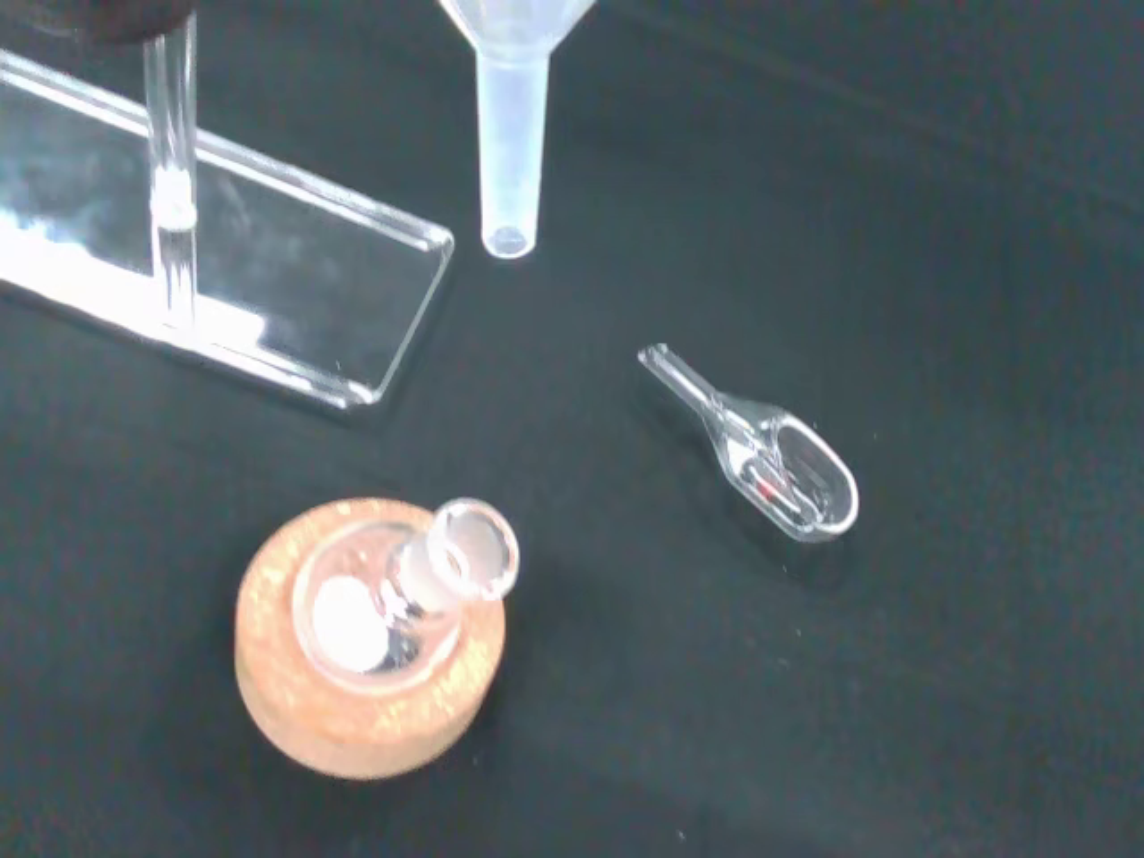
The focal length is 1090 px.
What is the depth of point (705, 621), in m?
0.392
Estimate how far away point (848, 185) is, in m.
0.564
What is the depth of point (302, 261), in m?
0.434
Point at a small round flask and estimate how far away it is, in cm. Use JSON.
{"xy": [370, 612], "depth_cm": 31.8}
